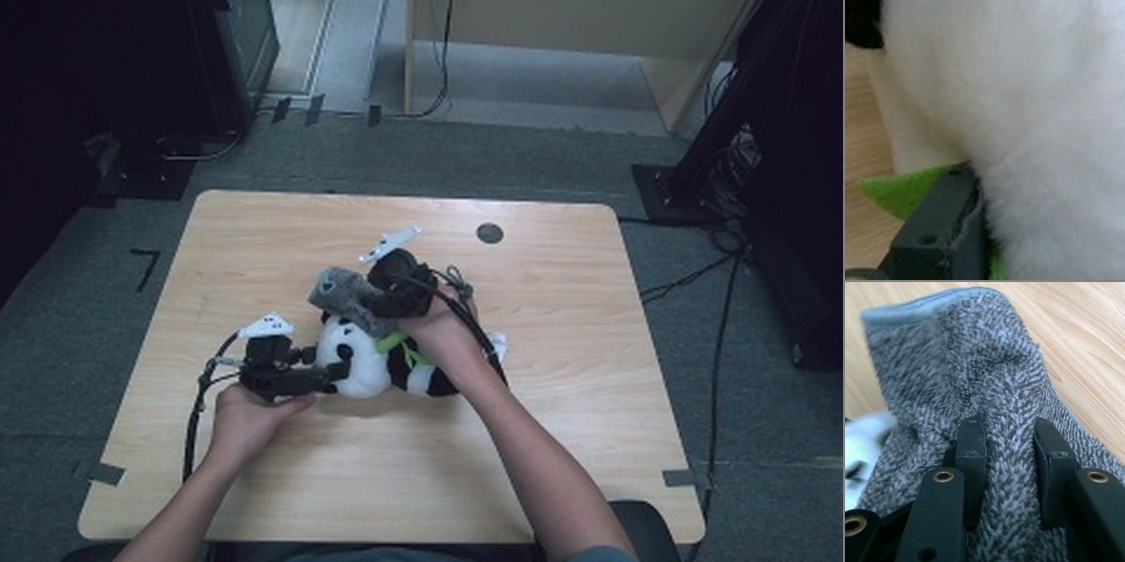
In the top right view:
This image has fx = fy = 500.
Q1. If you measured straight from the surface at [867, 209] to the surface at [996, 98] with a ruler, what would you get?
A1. 71 millimeters

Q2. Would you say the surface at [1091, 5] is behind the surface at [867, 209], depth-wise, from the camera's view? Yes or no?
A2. No

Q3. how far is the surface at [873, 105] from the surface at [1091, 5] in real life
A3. 93 millimeters

